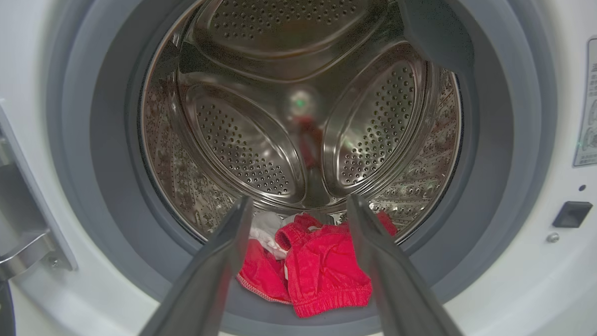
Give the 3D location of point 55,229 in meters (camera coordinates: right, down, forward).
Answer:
(-0.194, 0.049, 0.182)

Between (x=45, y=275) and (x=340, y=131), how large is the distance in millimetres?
479

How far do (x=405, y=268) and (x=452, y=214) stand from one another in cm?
18.3

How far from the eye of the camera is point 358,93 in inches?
18.77

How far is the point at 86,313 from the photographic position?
0.221 m

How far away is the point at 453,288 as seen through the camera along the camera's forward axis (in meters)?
0.203

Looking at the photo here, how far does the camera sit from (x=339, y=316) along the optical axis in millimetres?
237

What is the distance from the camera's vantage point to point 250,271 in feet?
0.879

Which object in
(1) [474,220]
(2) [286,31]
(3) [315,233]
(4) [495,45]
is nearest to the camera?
(4) [495,45]

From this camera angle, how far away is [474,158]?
188 mm

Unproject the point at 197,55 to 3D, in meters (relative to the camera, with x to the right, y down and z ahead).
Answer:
(-0.197, -0.218, 0.477)

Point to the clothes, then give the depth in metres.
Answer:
(324,267), 0.266 metres

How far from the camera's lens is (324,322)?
23.6cm

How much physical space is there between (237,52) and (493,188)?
0.459 m

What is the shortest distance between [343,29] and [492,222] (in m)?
0.386

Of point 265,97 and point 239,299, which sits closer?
point 239,299

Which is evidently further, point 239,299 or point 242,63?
point 242,63

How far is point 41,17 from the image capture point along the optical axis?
0.407 feet
